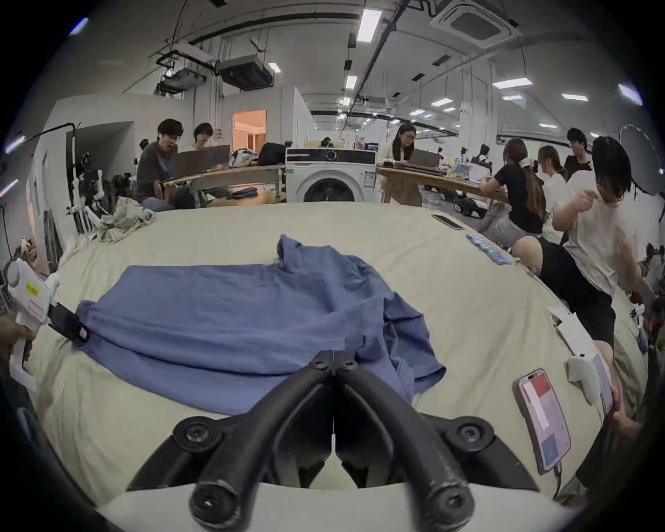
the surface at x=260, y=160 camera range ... 119 cm
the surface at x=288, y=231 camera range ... 56 cm
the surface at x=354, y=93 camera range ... 553 cm
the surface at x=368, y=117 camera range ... 615 cm
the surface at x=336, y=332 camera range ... 24 cm
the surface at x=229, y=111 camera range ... 420 cm
